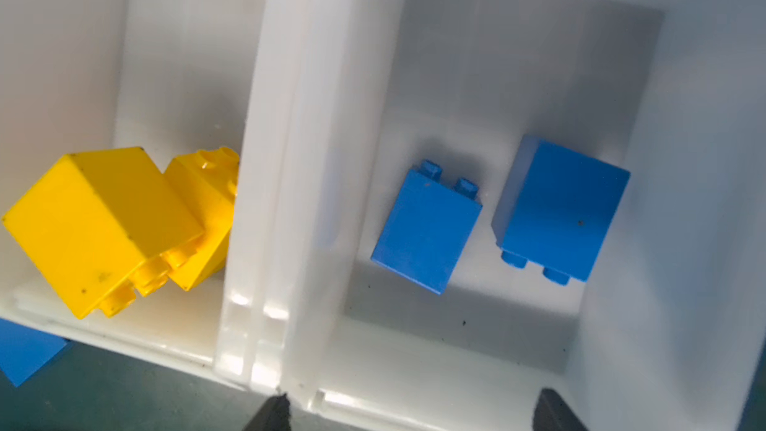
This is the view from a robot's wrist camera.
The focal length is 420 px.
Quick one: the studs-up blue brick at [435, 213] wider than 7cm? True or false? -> False
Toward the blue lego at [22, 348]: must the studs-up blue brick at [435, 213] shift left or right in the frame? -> Left
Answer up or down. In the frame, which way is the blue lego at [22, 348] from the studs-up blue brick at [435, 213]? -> Down
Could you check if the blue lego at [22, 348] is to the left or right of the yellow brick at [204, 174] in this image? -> Left
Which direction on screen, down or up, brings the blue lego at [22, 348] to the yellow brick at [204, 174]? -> Up
